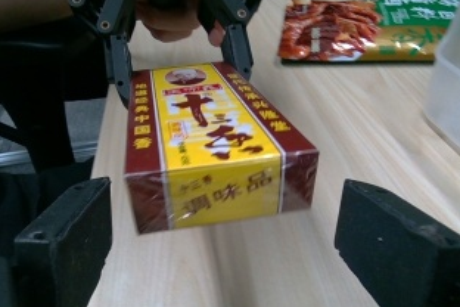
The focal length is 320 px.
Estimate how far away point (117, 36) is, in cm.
18.1
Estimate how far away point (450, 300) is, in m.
0.064
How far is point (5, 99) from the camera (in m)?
0.417
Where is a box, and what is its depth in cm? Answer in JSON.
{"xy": [215, 166], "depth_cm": 9.8}
